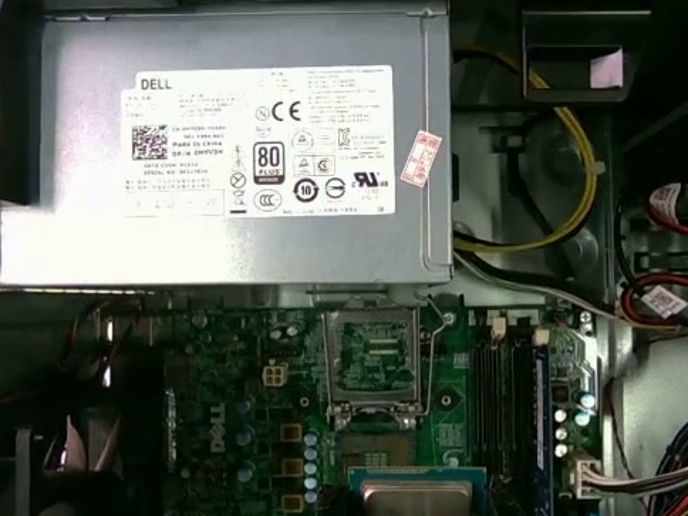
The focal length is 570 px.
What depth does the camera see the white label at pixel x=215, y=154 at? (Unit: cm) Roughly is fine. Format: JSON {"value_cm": 16}
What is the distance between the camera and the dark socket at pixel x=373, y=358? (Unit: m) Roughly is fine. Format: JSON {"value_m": 0.29}
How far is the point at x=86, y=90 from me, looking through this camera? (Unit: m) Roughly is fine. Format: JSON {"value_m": 0.17}
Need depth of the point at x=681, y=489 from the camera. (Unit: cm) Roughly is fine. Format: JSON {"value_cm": 23}
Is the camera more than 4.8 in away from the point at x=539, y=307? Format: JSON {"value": true}
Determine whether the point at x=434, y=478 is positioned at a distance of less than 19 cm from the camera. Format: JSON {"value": true}
